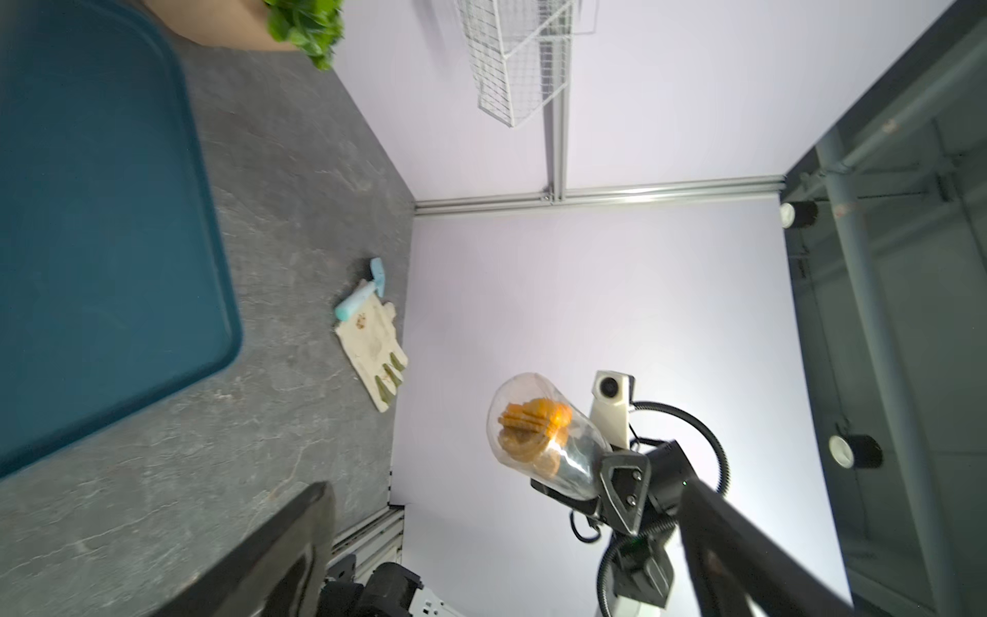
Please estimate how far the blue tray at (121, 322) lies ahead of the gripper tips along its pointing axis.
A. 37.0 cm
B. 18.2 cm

B

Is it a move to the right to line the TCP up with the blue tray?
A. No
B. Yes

A

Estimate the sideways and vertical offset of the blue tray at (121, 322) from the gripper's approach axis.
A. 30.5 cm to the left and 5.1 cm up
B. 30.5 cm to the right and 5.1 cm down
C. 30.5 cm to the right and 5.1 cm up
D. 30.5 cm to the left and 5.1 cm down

D

